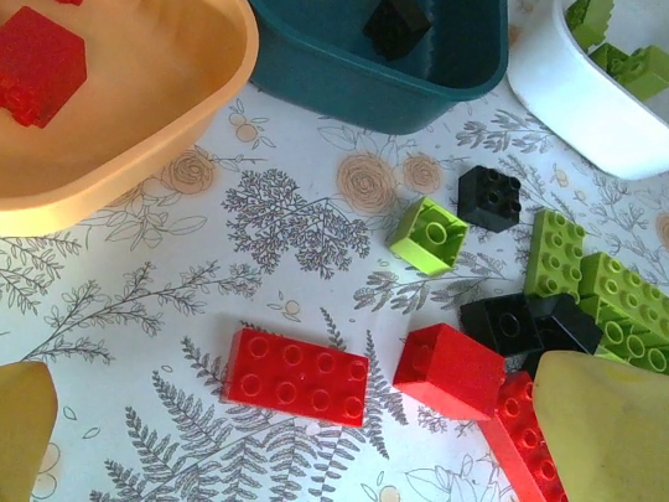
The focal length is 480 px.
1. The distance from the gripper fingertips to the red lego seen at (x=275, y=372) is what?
Around 0.126 meters
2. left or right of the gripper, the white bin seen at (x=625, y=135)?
Right
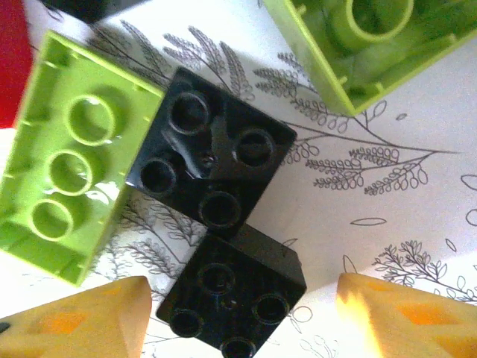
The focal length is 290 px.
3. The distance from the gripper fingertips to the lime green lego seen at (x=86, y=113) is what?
Around 0.070 meters
